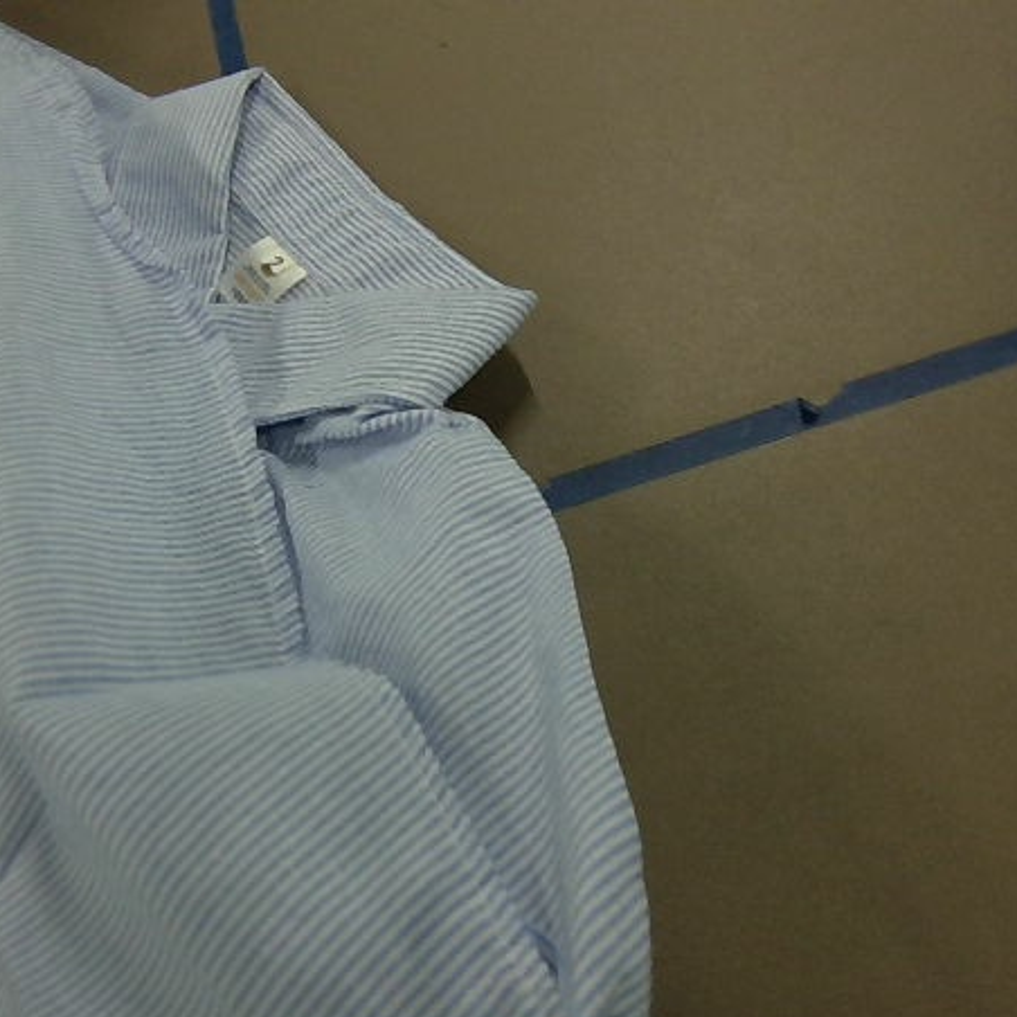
Input: Give me the range from the camera to the label seen at (266,271). [metres] Number only.
Output: 0.315
Input: how wide the label seen at (266,271) is? [metres] Number only.
Output: 0.022
